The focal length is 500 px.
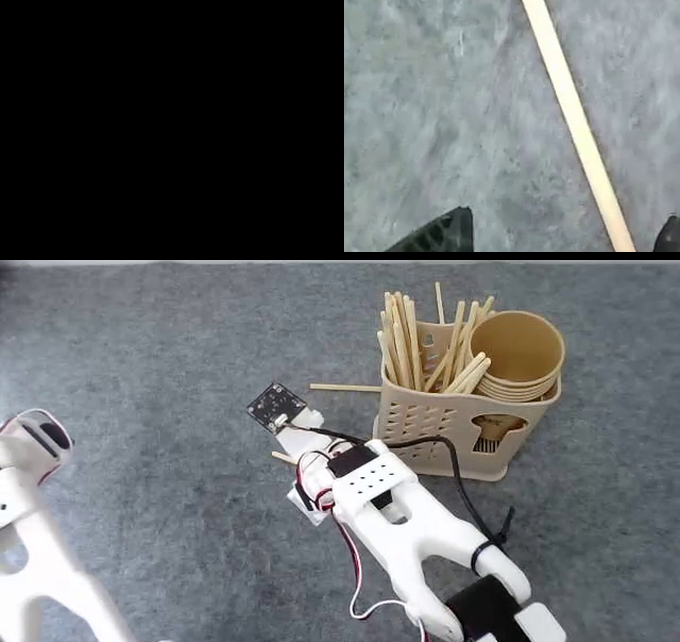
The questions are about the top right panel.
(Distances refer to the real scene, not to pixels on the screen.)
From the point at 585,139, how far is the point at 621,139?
0.011 metres

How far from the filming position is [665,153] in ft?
0.497

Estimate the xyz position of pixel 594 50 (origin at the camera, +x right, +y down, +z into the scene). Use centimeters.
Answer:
(2.4, -2.2, 14.7)

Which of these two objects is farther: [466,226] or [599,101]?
[599,101]

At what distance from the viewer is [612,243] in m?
0.150

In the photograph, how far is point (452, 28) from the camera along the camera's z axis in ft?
0.469

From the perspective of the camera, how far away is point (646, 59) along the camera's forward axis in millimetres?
149

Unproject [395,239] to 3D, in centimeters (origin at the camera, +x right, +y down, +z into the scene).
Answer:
(-3.4, 3.3, 14.5)

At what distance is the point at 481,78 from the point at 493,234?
47 mm

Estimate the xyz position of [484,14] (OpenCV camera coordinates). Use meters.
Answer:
(-0.008, -0.032, 0.144)

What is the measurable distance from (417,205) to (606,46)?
7.2 centimetres

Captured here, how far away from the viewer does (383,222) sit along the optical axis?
145mm

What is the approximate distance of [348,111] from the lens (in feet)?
0.466

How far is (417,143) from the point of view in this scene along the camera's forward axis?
144 millimetres

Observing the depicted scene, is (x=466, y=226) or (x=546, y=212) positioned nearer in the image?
(x=466, y=226)

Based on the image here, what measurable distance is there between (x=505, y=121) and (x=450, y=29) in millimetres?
30

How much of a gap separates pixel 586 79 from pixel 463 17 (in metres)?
0.040

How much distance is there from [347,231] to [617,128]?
85 millimetres

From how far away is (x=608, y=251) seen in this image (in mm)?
152

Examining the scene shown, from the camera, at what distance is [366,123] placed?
143 mm
